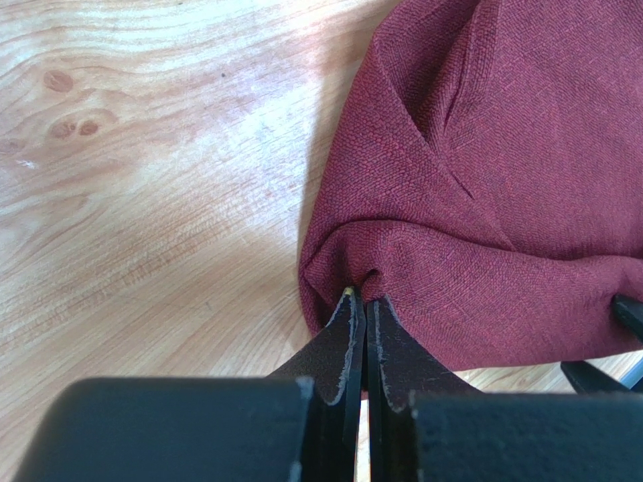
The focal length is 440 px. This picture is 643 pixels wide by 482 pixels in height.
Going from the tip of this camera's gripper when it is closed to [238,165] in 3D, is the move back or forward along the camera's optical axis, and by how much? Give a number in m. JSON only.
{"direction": "back", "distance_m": 0.019}

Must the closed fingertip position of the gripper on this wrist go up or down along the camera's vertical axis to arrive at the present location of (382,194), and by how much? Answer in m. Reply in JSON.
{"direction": "up", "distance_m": 0.036}

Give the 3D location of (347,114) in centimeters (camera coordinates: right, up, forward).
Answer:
(0.9, 4.0, 13.7)

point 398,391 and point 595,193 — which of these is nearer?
point 398,391

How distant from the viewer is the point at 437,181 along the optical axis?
15.2cm

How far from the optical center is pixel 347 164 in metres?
0.140

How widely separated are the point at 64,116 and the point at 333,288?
88 millimetres

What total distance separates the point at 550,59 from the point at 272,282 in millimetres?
142

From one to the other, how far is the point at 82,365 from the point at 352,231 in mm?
87

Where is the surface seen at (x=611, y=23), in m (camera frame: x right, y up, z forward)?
(0.126, 0.095, 0.176)

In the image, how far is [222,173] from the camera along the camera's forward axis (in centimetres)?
12.8

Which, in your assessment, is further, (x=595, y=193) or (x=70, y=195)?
(x=595, y=193)

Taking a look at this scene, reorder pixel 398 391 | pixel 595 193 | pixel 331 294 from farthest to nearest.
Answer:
pixel 595 193 > pixel 331 294 > pixel 398 391

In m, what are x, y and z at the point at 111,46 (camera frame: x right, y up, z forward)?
(-0.050, 0.046, 0.109)

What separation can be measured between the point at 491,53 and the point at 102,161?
13.0cm

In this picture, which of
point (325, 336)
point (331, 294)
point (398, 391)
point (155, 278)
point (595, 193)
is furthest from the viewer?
point (595, 193)

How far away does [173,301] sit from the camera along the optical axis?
0.132 meters

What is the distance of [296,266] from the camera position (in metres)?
0.146

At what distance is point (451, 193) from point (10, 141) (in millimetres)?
128

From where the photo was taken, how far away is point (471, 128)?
160mm

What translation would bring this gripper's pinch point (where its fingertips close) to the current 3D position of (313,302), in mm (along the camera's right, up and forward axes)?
(-18, -1, 1)

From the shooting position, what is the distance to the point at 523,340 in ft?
0.591

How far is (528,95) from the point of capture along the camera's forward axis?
6.59 inches

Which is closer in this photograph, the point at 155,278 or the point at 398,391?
the point at 398,391

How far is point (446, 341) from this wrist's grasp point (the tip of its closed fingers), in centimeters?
4.3

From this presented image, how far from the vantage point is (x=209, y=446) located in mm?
31

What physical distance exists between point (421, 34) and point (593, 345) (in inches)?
6.63
